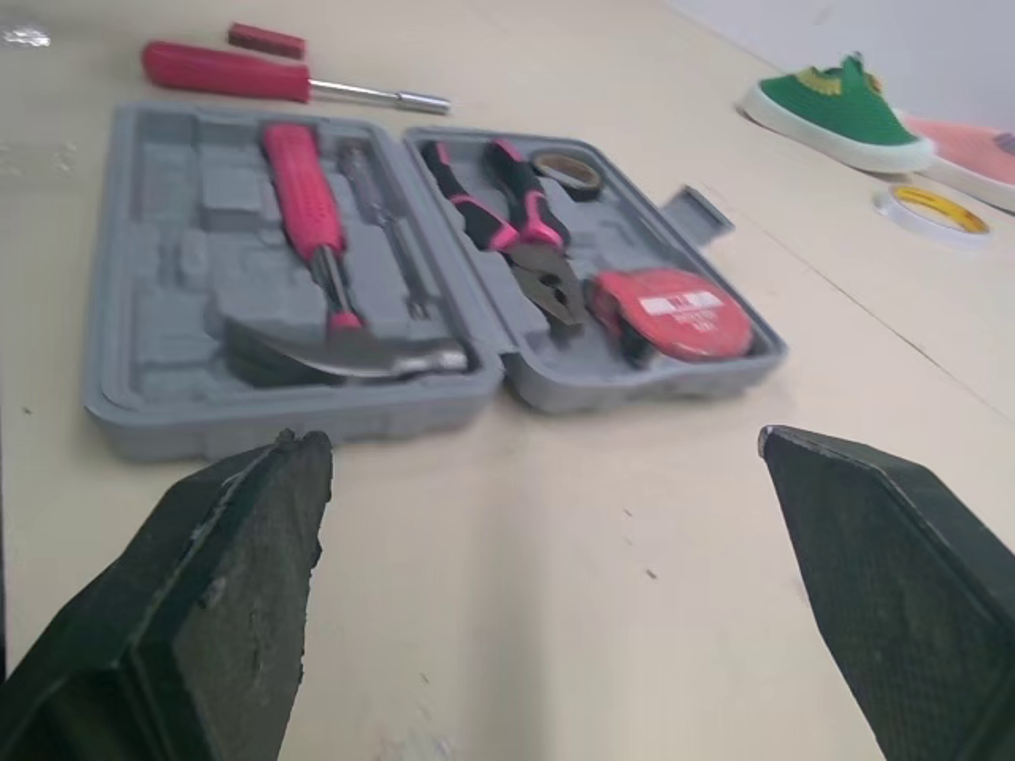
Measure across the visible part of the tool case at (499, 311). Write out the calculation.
Physical size: about 24.8 cm
Edges: (94, 276), (775, 335)
Size in the image = sqrt((775 - 94)^2 + (335 - 276)^2) = 684 px
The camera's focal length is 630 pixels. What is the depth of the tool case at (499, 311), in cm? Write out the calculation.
Distance = focal length * physical size / size in the image = 630 * 24.8 / 684 = 22.8 cm
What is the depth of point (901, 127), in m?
0.540
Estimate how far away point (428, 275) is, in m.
0.241
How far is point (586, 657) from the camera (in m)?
0.159
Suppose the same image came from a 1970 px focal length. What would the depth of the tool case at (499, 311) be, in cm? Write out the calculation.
Distance = focal length * physical size / size in the image = 1970 * 24.8 / 684 = 71.4 cm
